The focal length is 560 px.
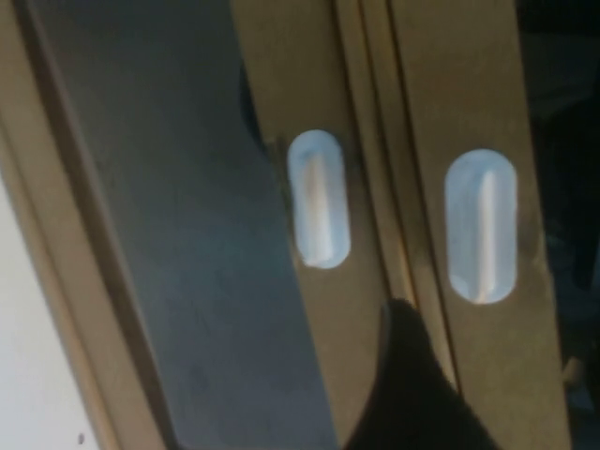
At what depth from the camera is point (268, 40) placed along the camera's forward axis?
16.1cm

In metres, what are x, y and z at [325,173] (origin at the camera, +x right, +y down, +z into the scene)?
(0.010, -0.017, 0.162)

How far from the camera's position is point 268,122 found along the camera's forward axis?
0.168 m

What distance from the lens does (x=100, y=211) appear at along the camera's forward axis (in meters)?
0.211

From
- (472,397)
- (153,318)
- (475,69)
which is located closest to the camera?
(472,397)

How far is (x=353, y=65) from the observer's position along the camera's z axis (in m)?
0.157

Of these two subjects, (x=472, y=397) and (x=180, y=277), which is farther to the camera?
(x=180, y=277)

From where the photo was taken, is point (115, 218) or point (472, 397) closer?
point (472, 397)

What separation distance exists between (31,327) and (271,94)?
130 millimetres

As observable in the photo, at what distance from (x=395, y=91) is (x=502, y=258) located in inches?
2.09

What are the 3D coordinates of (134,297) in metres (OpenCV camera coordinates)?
(-0.060, 0.025, 0.216)

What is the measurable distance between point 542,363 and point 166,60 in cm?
15.0

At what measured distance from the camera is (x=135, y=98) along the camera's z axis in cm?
19.8

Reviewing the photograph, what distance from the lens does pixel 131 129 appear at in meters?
0.201

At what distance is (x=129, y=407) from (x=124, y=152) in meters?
0.103

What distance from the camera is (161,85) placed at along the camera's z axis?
0.194 metres

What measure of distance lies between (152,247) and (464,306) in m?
0.112

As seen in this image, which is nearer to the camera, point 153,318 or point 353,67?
point 353,67

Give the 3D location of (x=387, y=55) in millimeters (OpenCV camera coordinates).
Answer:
(26, -47, 153)

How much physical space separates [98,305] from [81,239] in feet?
0.088

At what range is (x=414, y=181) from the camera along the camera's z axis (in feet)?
0.524

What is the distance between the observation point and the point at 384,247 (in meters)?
0.168

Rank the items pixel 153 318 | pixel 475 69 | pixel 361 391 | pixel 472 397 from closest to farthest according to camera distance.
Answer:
pixel 472 397, pixel 475 69, pixel 361 391, pixel 153 318
